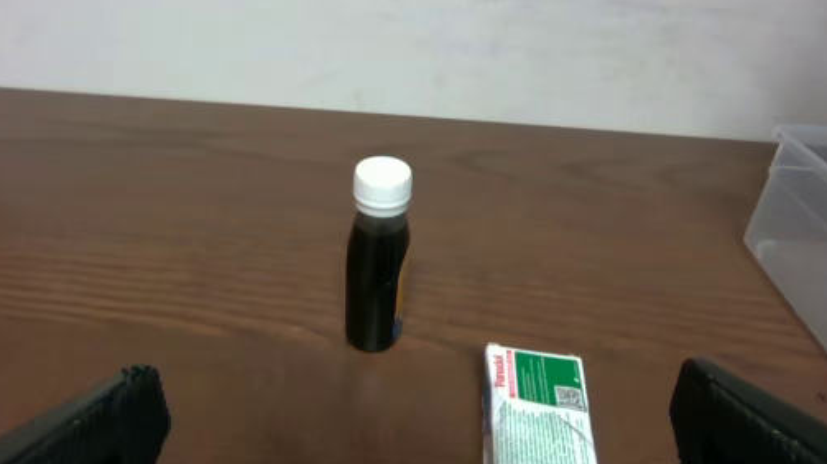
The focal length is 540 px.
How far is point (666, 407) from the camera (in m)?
0.297
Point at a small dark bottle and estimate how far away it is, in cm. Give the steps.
Position in the image: (378, 242)
Edges: (349, 251), (405, 256)
Size in pixels = √((405 - 349)² + (256 - 251)²) = 56 px
Actual size ≈ 3.0 cm
Distance = focal length × actual size / size in pixels = 540 × 3.0 / 56 = 28.9 cm
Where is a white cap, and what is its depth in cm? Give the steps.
Position in the image: (382, 173)
Edges: (383, 157), (383, 216)
Size in pixels = 216 - 157 = 59 px
Actual size ≈ 3.1 cm
Distance = focal length × actual size / size in pixels = 540 × 3.1 / 59 = 28.4 cm
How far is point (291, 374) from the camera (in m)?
0.302
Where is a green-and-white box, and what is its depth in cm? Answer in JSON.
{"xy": [540, 454], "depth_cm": 23.3}
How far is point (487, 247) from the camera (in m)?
0.417
